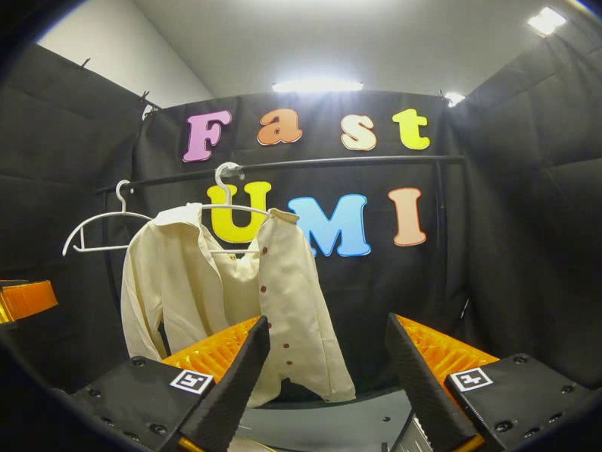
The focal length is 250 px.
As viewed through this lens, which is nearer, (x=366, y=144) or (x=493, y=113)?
(x=493, y=113)

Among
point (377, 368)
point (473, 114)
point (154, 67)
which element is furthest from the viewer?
point (154, 67)

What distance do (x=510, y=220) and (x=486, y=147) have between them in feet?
1.291

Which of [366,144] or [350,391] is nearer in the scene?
[350,391]

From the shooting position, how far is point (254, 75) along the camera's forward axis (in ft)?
7.525

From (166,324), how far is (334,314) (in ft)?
2.756

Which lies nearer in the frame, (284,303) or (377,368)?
(284,303)

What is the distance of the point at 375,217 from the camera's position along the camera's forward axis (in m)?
1.048

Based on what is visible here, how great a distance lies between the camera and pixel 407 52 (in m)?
1.771

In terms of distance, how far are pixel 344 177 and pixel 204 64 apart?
2.359m

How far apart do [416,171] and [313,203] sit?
1.777ft

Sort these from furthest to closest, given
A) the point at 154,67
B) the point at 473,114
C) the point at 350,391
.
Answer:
the point at 154,67 > the point at 473,114 > the point at 350,391

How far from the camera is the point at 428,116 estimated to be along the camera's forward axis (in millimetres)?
1103

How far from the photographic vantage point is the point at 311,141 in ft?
3.671

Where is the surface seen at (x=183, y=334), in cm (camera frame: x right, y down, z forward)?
(-21.9, 22.2, 36.4)

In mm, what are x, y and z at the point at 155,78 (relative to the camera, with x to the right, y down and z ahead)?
(-1436, -1523, 1558)

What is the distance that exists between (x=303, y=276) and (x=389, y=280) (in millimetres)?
679

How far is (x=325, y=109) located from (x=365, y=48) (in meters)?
1.621

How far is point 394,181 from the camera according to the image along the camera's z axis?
3.474 ft

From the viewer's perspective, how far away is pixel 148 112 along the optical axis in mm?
1136

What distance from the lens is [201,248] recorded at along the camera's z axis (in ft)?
1.182

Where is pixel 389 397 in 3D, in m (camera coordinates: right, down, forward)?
(0.484, 1.177, 1.034)

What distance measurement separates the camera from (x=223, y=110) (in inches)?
45.22
